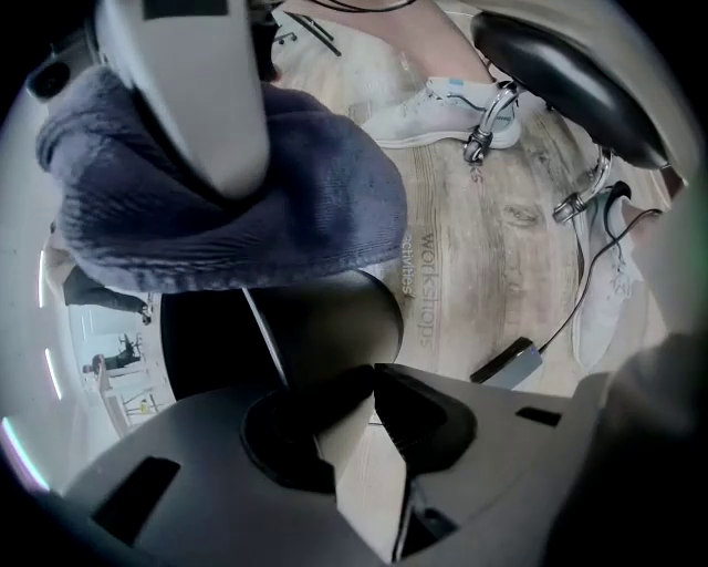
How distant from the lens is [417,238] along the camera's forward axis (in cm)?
27.1

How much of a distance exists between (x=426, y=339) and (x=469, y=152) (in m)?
0.34

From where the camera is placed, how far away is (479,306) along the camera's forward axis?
23.1 centimetres

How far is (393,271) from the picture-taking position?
0.28 m

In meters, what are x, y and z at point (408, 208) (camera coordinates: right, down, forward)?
(0.095, -0.132, 0.278)

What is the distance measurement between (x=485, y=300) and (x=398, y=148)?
1.089ft

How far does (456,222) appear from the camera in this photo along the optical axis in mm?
248

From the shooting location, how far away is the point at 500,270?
22.0cm

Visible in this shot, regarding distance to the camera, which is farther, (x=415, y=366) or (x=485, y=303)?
(x=415, y=366)

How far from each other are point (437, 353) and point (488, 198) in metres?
0.28

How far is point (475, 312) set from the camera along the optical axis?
0.765ft

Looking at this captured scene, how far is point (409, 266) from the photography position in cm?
27.5

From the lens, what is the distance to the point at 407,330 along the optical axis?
272 mm

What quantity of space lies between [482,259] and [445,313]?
0.355ft

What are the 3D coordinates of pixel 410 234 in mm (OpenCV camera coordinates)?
(96, -83, 276)
